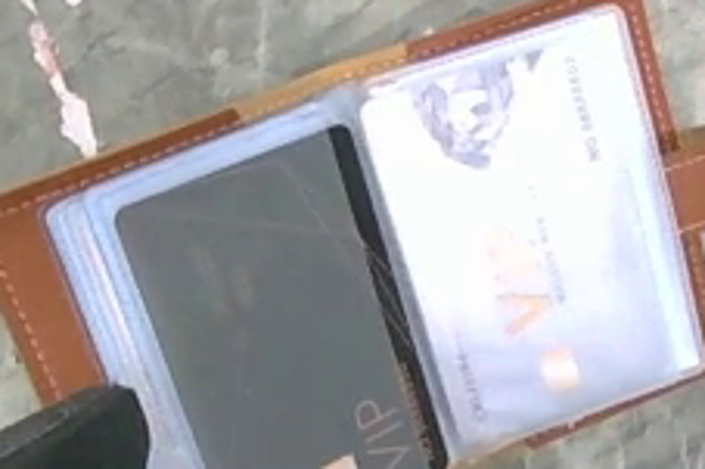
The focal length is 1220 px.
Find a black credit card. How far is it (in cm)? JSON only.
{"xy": [256, 262], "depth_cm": 25.0}
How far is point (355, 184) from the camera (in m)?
0.262
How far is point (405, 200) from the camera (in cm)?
27.0
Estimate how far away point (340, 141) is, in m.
0.259
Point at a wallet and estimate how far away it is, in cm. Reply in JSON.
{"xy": [408, 265], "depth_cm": 27.2}
